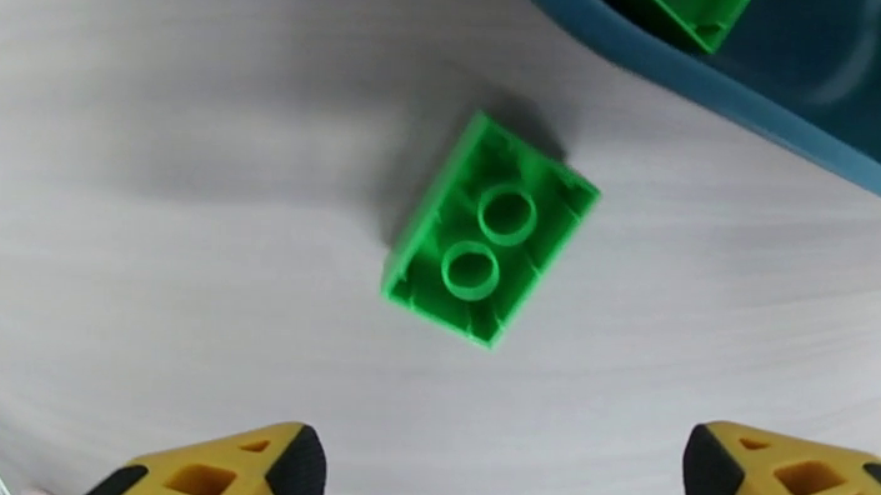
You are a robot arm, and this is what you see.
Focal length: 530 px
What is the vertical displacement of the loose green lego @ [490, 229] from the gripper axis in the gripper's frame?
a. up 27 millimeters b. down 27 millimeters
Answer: a. up 27 millimeters
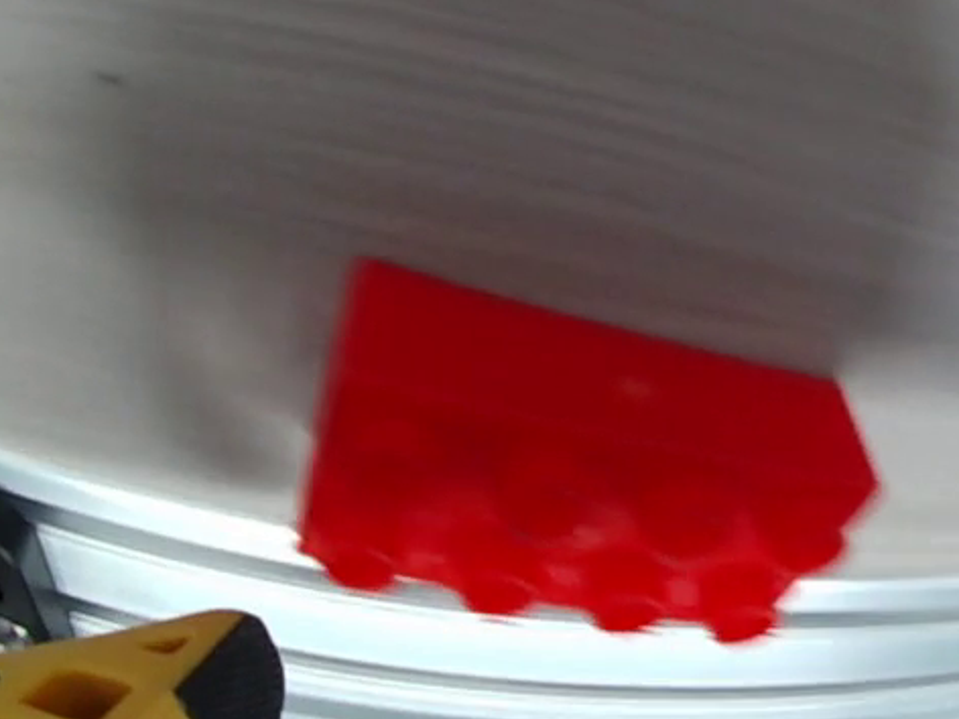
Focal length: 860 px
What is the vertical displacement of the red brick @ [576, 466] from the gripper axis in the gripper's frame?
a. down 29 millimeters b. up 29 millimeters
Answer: b. up 29 millimeters
